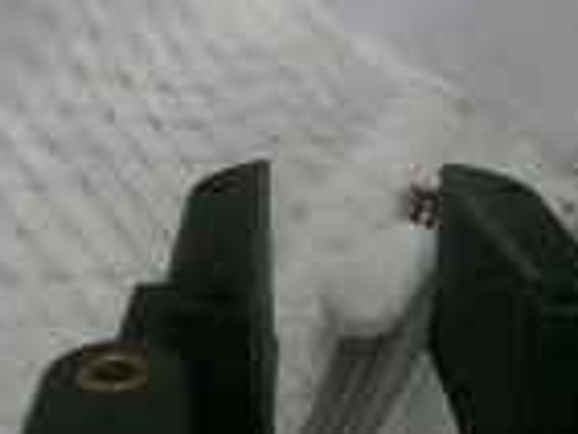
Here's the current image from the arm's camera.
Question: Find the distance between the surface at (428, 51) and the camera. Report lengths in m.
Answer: 0.199 m.

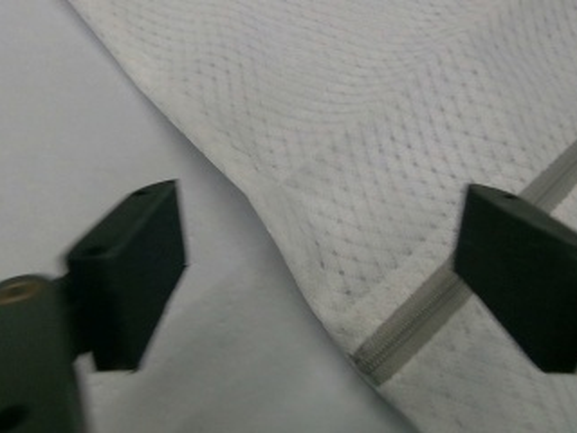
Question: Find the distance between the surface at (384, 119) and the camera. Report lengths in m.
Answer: 0.165 m.

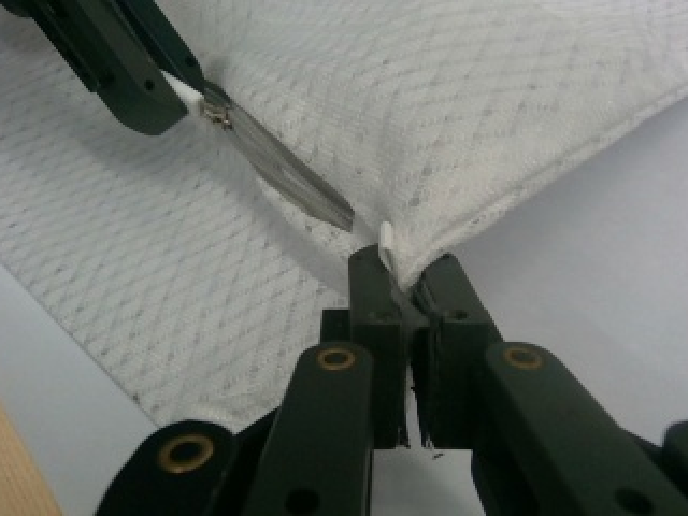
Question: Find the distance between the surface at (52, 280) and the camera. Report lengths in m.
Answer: 0.161 m.

